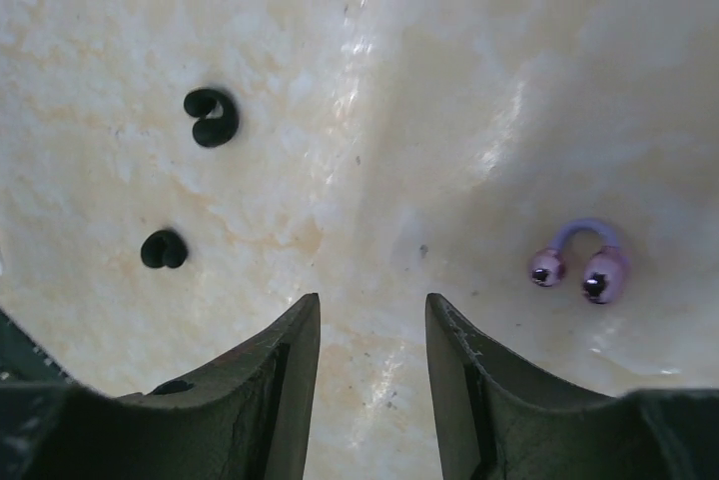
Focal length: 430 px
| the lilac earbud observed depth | 128 mm |
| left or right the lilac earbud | Right |
